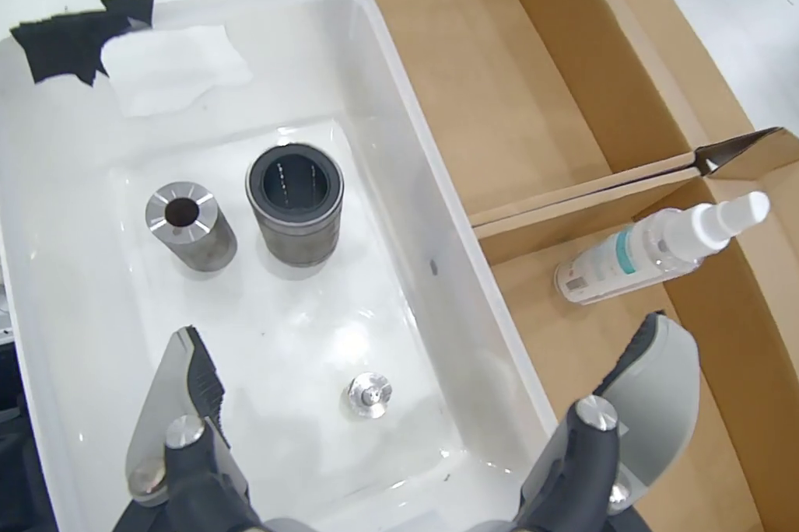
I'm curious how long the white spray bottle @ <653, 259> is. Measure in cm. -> 13.8 centimetres
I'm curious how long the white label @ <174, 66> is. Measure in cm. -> 7.1 centimetres
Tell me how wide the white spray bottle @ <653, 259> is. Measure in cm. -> 3.9 centimetres
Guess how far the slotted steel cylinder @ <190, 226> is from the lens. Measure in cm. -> 20.2 centimetres
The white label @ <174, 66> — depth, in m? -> 0.202 metres
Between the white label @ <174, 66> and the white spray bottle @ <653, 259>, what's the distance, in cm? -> 29.4 centimetres
